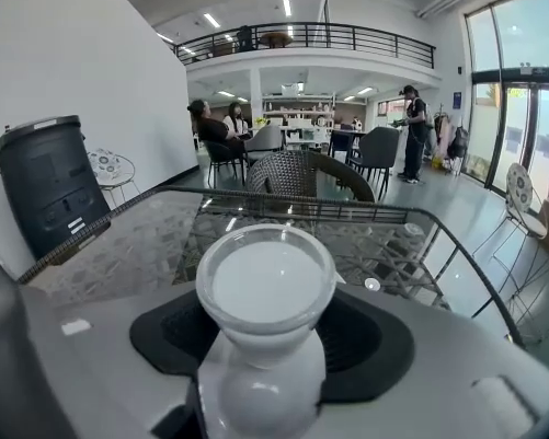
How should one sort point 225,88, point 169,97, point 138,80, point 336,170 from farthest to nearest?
point 225,88 > point 169,97 > point 138,80 > point 336,170

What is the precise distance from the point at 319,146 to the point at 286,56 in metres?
2.430

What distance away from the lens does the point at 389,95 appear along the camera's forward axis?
13.060ft

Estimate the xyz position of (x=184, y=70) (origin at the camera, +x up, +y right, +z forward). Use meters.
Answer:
(2.529, -1.560, 1.954)

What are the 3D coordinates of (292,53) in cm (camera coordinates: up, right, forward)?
(373.8, 42.1, 264.9)

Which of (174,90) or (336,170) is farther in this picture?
(174,90)

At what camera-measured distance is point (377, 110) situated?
14.805 ft

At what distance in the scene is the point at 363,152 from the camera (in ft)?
4.446

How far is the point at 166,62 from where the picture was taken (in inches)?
58.77

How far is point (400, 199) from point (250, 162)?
1.857 meters

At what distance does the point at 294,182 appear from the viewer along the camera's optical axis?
686mm

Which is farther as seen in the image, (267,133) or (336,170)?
(267,133)

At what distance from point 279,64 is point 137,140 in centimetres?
353.8

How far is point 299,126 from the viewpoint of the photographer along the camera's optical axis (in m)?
3.793

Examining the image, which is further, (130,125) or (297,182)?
(130,125)

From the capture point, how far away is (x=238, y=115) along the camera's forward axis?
2414mm

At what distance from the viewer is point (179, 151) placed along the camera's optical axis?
2301 mm

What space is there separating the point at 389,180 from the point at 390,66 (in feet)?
10.511

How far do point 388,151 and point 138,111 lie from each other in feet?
9.104

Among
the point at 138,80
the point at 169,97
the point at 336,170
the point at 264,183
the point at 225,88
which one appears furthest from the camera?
the point at 225,88

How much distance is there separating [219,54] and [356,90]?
14.243 feet

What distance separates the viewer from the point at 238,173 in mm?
2596

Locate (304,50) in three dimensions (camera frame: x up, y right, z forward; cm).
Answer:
(376.7, 69.6, 259.1)
